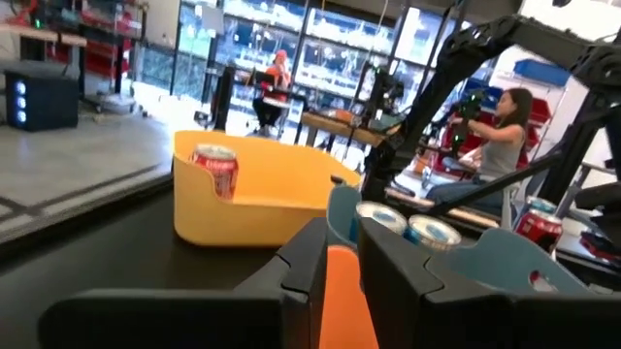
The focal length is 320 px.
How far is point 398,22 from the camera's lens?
417.5cm

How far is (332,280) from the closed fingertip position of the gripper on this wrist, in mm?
162

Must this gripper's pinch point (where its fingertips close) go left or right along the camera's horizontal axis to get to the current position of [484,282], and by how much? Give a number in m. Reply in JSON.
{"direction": "right", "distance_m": 0.234}

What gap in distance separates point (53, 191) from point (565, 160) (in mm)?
2495

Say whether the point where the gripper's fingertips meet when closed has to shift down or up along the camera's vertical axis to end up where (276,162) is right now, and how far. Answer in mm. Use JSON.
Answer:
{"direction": "up", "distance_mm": 48}

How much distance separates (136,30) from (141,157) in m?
2.03

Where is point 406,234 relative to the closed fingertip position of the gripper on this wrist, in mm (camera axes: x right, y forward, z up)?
(82, 204, -38)

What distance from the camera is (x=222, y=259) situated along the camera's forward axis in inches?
16.11

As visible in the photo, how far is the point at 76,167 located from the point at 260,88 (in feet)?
7.42

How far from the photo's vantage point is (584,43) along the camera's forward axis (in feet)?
1.40

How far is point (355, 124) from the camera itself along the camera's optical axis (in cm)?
205.7

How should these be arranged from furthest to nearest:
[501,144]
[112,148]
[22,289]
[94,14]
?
1. [94,14]
2. [112,148]
3. [501,144]
4. [22,289]

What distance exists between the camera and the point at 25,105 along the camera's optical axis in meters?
2.58

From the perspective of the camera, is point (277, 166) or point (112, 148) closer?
point (277, 166)

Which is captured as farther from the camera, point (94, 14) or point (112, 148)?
point (94, 14)

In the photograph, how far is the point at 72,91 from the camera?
2.90 m

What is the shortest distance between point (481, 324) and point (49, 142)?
11.164 feet

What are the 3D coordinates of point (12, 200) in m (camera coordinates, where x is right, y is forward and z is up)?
(-1.694, 1.746, -0.128)

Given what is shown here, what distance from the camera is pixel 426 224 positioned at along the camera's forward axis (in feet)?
1.06

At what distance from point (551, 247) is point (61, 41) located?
3.85 meters

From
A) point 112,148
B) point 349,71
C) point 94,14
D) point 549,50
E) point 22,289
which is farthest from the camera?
point 349,71

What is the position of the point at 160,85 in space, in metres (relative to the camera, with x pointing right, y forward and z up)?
(-2.270, 4.628, 1.361)

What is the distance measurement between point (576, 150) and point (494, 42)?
305mm

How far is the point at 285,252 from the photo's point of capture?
0.08 metres

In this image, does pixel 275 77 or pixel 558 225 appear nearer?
pixel 558 225

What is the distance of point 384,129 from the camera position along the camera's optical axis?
2000mm

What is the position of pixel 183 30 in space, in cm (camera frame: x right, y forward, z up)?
(-184.9, 443.8, 209.5)
